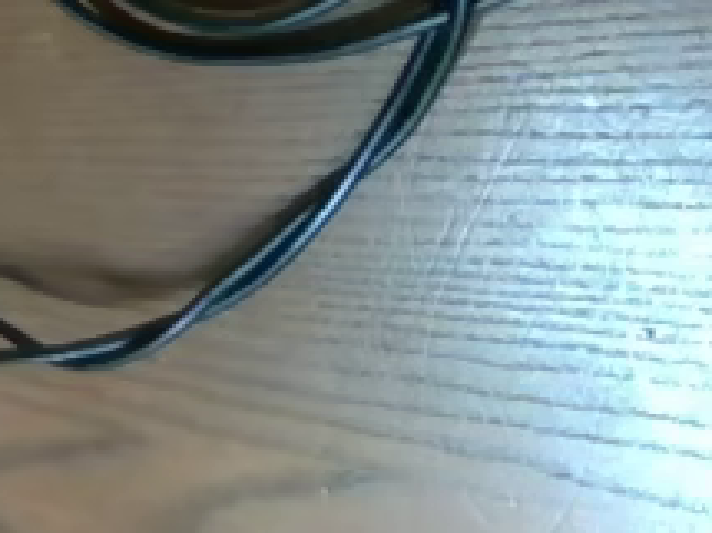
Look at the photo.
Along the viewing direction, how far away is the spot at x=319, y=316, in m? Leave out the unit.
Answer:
0.280
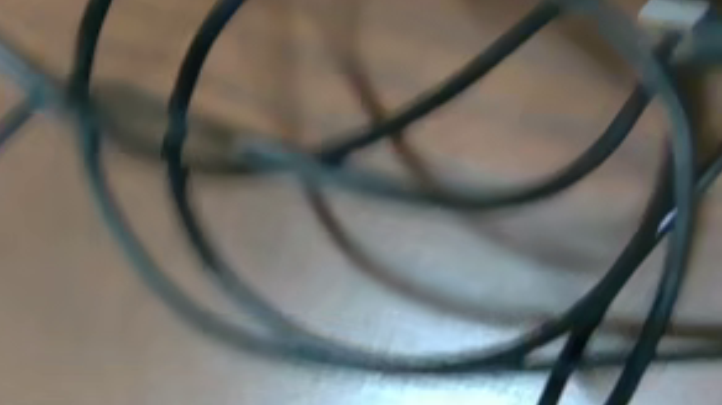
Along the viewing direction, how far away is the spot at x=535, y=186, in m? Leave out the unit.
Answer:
0.210
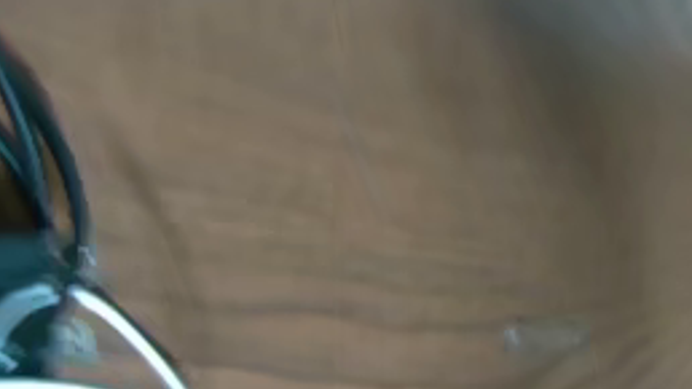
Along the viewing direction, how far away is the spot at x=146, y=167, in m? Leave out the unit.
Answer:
0.288
